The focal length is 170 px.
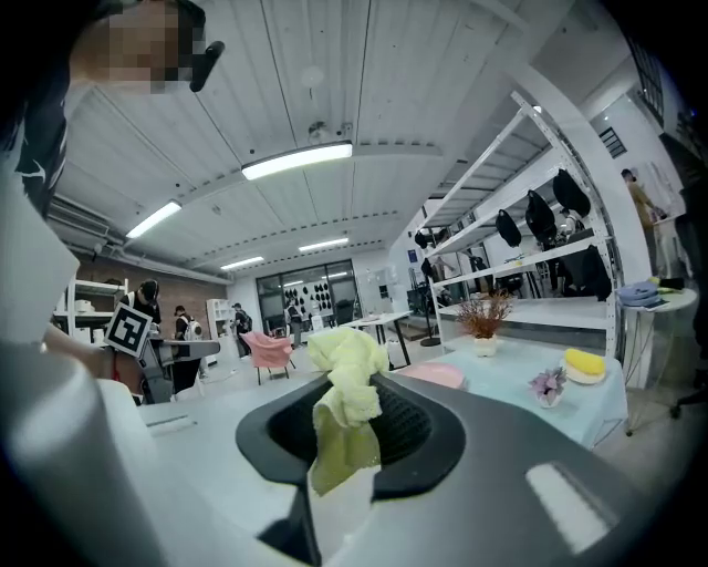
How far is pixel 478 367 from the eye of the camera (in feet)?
1.678

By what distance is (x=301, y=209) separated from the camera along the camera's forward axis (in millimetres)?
2939

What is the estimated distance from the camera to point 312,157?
147.4 centimetres

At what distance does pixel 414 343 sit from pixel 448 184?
638.3 centimetres

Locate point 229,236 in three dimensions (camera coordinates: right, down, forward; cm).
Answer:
(-263.3, -107.5, 304.1)

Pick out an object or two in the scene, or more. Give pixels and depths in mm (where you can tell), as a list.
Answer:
- pink plate (433, 374): 557 mm
- yellow cloth (345, 387)

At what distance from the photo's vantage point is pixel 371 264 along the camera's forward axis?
4948 millimetres

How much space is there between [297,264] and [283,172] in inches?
120.94

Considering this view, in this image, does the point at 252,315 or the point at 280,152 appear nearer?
the point at 280,152

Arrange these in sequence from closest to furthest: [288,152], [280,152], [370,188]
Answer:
[288,152] → [280,152] → [370,188]

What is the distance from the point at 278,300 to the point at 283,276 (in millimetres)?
747

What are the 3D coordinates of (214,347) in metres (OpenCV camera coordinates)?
(-0.251, 0.111, 0.243)

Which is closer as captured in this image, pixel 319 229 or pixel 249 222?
pixel 249 222

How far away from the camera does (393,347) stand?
3071 millimetres

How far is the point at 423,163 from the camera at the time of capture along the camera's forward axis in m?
2.184

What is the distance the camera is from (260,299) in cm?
466.9

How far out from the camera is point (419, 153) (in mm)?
1808

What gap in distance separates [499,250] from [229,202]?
8392mm
